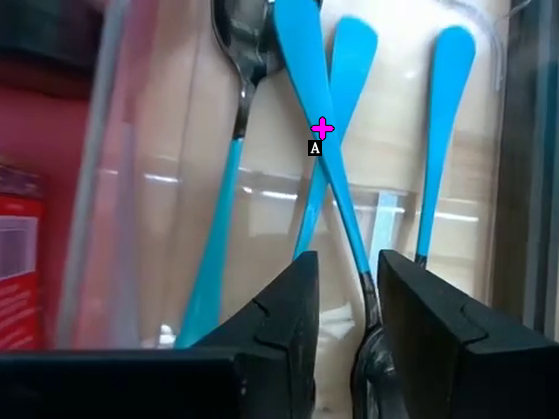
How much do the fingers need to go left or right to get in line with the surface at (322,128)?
Left 10 mm.
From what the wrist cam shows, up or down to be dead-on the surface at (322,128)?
Up.
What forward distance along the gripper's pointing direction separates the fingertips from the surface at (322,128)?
60 mm.
